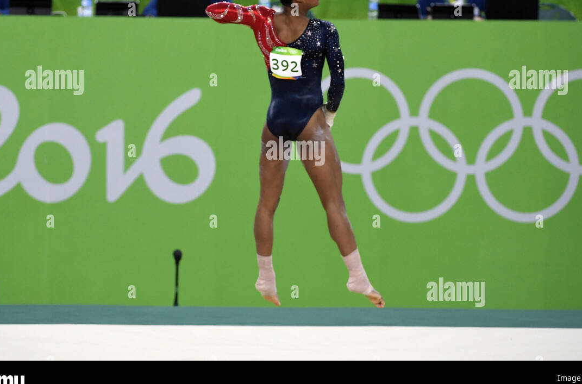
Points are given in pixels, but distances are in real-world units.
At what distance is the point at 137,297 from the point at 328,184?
2297 millimetres

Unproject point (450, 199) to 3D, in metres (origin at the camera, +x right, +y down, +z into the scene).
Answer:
(1.28, 0.06, 14.15)

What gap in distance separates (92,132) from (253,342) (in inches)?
132

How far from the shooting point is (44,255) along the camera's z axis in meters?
14.0

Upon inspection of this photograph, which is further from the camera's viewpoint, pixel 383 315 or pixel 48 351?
pixel 383 315

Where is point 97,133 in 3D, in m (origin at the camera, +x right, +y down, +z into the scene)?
(-1.54, -0.47, 14.04)

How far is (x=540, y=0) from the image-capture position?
63.2 ft

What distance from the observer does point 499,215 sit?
14154 millimetres

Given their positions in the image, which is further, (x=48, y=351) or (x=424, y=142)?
(x=424, y=142)

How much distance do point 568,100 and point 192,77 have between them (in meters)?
3.02

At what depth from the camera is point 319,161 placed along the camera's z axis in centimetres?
1204

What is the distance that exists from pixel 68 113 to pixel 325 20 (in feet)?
8.82

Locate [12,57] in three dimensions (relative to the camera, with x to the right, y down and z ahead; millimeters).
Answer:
(-2205, -1068, 13966)

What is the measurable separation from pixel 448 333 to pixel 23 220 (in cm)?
382

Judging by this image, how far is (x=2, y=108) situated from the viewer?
14.0 meters

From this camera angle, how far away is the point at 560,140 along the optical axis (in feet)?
46.5

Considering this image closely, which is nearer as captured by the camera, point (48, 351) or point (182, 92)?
point (48, 351)

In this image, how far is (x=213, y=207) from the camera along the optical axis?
14066 mm

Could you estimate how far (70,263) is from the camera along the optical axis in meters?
14.0

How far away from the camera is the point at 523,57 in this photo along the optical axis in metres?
14.1

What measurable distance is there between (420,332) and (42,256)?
11.3 ft
